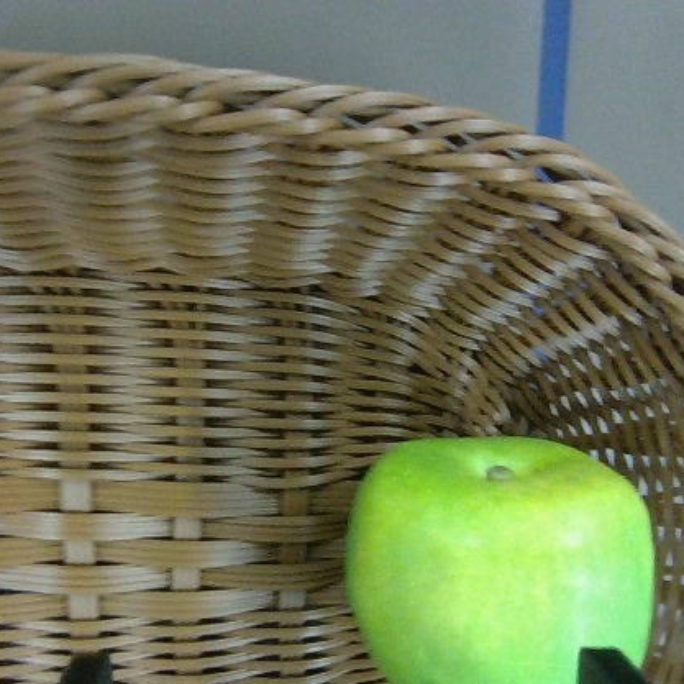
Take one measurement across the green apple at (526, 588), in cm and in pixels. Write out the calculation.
Actual span ≈ 7.6 cm
Endpoints: (348, 588), (652, 588)
Span in the image = 652 − 348 = 304 px
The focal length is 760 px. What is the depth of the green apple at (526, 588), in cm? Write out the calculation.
Depth = focal length × actual span ÷ span in the image = 760 × 7.6 ÷ 304 = 19.0 cm
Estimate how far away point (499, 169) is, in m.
0.187
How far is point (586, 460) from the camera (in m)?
0.207
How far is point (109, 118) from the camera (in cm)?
16.7
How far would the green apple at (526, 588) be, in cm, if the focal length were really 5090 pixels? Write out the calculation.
Depth = focal length × actual span ÷ span in the image = 5090 × 7.6 ÷ 304 = 127.2 cm
